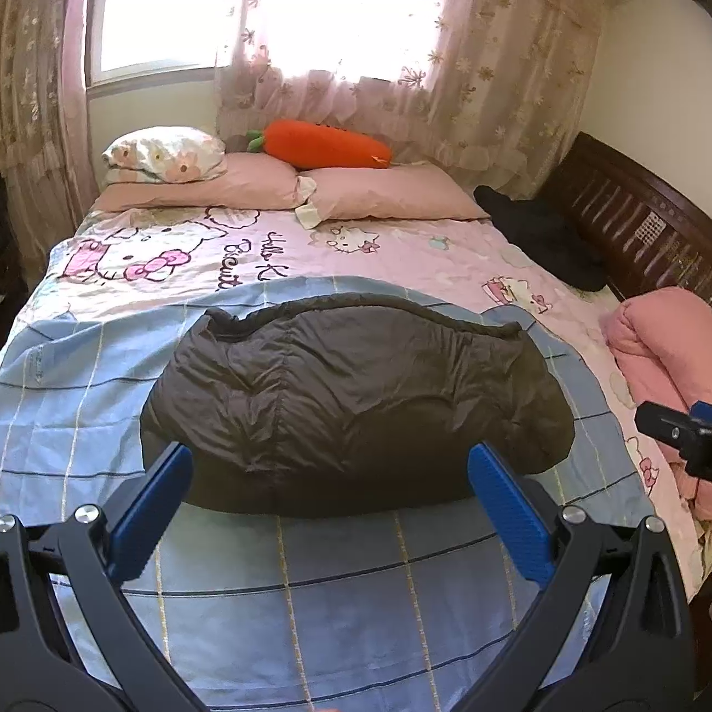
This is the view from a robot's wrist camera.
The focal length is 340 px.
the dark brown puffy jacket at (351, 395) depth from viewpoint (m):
0.38
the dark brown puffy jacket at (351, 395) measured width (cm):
29
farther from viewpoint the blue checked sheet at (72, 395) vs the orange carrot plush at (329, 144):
orange carrot plush
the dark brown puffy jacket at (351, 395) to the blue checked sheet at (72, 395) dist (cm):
46
